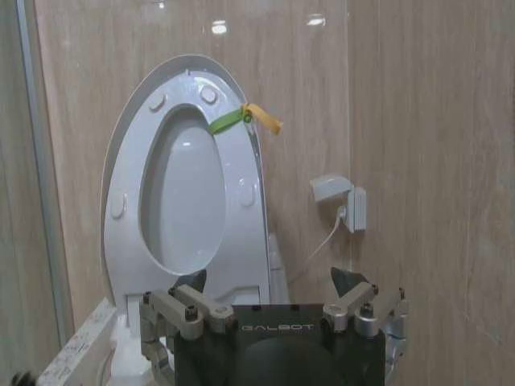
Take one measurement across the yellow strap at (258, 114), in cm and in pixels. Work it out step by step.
Physical size ≈ 9.5 cm
Edges: (242, 105), (280, 128)
Size in the image = √((280 - 242)² + (128 - 105)²) = 44 px
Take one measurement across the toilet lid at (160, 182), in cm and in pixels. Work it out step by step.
Physical size ≈ 36.7 cm
Edges: (102, 186), (261, 176)
Size in the image = √((261 - 102)² + (186 - 176)²) = 159 px
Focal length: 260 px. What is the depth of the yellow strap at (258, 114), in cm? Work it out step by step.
Depth = focal length · physical size / size in the image = 260 · 9.5 / 44 = 56.1 cm
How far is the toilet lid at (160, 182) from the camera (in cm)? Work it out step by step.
Depth = focal length · physical size / size in the image = 260 · 36.7 / 159 = 60.0 cm
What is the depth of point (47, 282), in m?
0.933
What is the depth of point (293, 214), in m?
0.914
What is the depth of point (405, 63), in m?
0.533
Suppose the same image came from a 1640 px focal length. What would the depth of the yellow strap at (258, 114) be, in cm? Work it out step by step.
Depth = focal length · physical size / size in the image = 1640 · 9.5 / 44 = 354.1 cm
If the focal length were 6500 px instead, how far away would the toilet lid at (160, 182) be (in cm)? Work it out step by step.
Depth = focal length · physical size / size in the image = 6500 · 36.7 / 159 = 1500.3 cm
